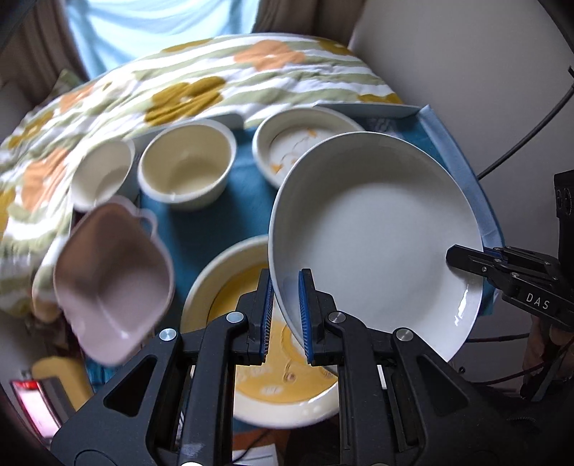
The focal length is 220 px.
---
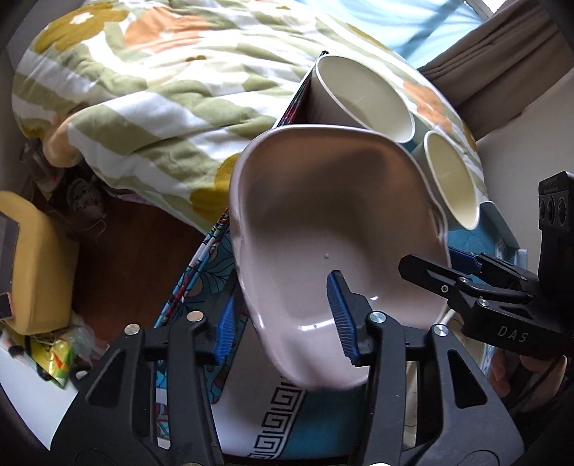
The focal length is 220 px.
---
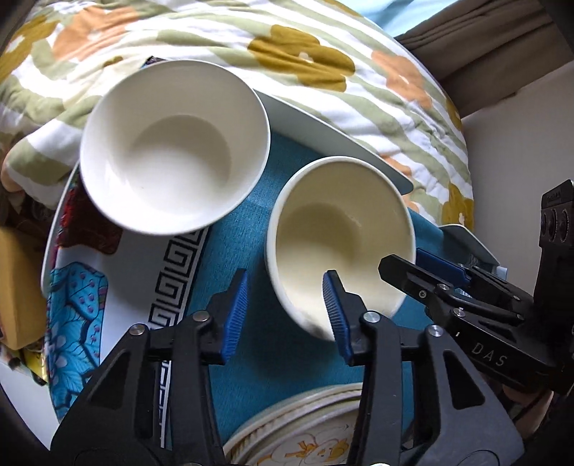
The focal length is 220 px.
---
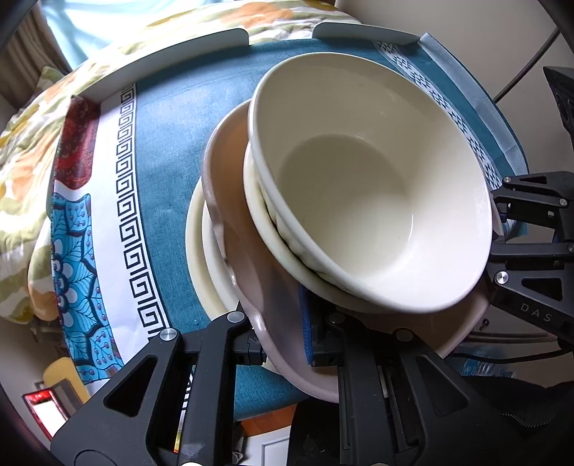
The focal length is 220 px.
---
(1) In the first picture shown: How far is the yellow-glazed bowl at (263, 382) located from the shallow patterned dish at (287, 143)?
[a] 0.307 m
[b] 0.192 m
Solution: [a] 0.307 m
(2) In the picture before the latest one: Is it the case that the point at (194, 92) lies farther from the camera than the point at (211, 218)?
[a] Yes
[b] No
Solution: [a] Yes
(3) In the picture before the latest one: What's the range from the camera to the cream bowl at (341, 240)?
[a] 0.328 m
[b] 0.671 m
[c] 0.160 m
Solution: [c] 0.160 m
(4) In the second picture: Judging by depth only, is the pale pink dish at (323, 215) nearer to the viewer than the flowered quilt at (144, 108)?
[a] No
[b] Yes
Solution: [b] Yes
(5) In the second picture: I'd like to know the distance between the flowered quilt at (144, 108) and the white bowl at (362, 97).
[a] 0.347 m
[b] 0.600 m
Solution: [a] 0.347 m
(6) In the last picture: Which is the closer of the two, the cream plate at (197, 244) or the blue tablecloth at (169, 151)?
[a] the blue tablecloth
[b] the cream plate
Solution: [b] the cream plate
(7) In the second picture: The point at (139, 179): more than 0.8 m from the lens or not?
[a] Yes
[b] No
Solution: [b] No
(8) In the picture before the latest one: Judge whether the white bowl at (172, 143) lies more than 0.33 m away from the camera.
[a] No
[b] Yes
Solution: [a] No
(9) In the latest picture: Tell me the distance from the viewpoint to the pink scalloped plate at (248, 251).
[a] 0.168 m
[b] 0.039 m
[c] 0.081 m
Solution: [c] 0.081 m
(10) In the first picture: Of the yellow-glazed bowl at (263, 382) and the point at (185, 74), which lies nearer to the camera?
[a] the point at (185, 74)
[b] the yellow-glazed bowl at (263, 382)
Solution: [b] the yellow-glazed bowl at (263, 382)
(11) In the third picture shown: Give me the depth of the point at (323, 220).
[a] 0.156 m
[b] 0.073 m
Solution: [a] 0.156 m
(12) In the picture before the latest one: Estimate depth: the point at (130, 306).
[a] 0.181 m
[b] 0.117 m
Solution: [b] 0.117 m
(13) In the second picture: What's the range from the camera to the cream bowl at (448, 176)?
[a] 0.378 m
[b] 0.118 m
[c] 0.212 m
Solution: [c] 0.212 m
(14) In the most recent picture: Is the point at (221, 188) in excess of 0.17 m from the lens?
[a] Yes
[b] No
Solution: [b] No
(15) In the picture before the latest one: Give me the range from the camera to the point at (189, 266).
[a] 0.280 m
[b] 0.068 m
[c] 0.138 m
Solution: [c] 0.138 m
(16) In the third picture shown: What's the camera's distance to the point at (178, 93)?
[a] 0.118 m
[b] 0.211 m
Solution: [a] 0.118 m
